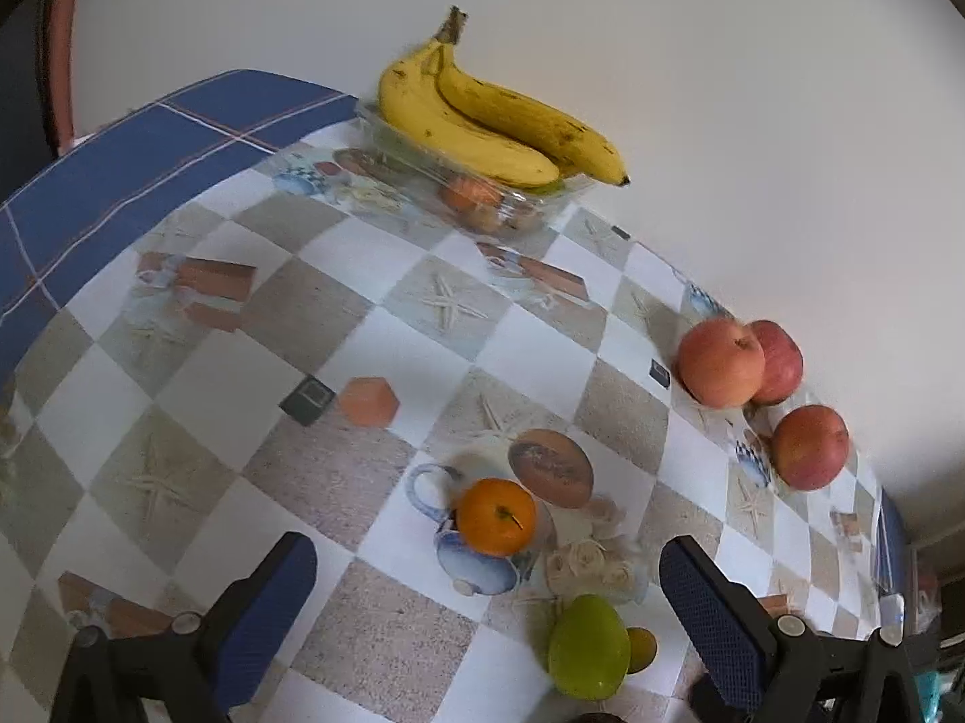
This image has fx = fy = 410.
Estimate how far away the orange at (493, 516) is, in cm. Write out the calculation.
True span ≈ 3.6 cm
Opposite edges: (456, 513), (535, 521)
Span in the image = √((535 - 456)² + (521 - 513)²) = 79 px
Depth = focal length · true span / span in the image = 410 · 3.6 / 79 = 18.7 cm
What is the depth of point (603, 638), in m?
0.162
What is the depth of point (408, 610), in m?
0.173
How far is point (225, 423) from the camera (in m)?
0.178
